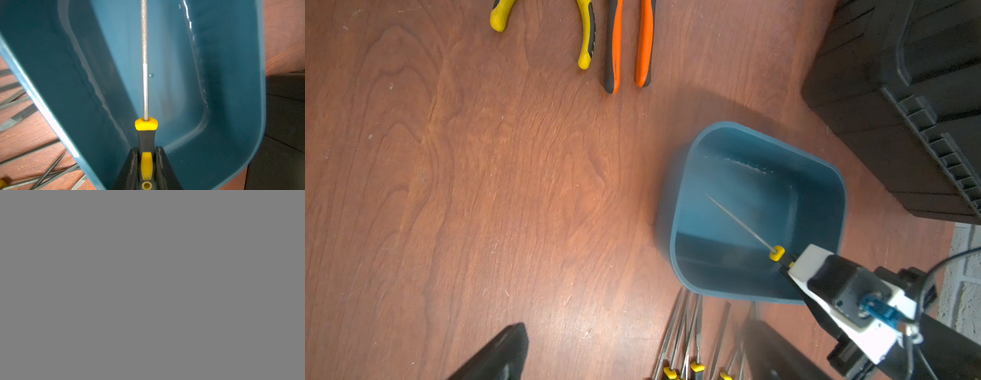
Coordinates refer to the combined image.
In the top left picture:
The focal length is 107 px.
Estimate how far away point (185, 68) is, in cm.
14.0
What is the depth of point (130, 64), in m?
0.122
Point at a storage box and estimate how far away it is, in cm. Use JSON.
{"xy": [222, 82], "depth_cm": 12.2}
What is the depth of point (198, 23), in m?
0.121
